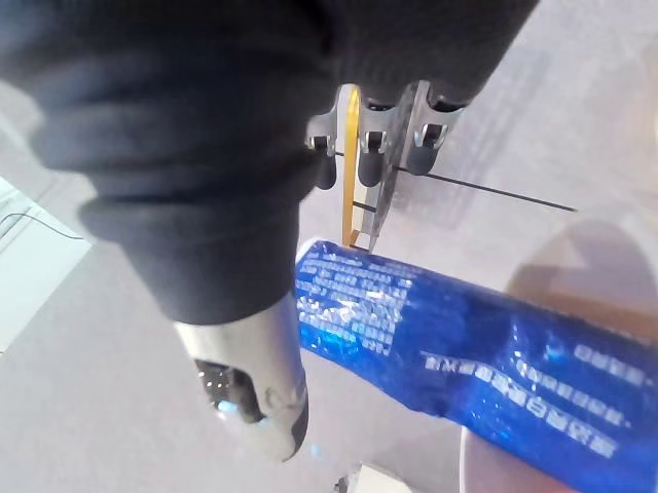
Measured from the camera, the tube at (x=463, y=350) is 10.6 cm away.
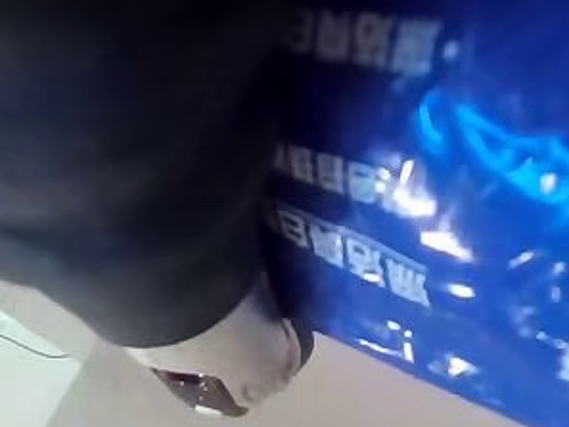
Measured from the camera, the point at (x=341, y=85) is 7.2 cm away.
